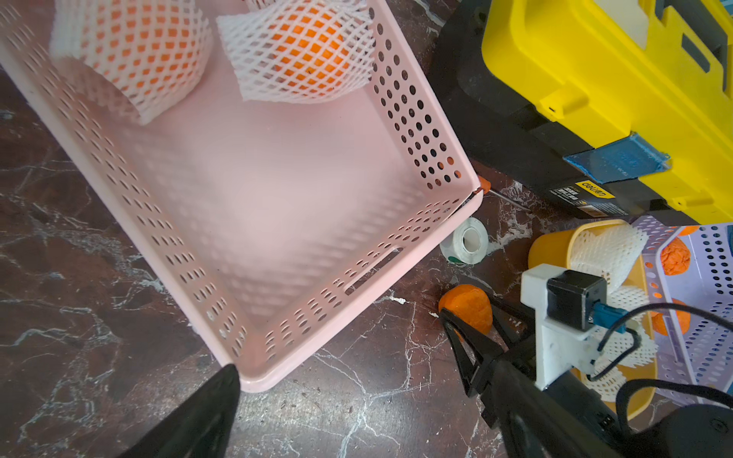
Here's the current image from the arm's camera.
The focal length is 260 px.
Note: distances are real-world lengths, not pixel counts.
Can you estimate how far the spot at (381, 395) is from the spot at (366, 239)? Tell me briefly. It comes to 16.5 centimetres.
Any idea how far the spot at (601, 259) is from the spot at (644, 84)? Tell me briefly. 22.9 centimetres or so.
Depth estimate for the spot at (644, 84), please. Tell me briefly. I'd estimate 18.6 centimetres.
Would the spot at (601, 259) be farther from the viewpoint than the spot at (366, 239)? yes
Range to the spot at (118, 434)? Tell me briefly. About 20.8 centimetres from the camera.
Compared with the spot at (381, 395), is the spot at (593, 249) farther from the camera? yes
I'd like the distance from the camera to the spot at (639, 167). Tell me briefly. It's 24.3 centimetres away.
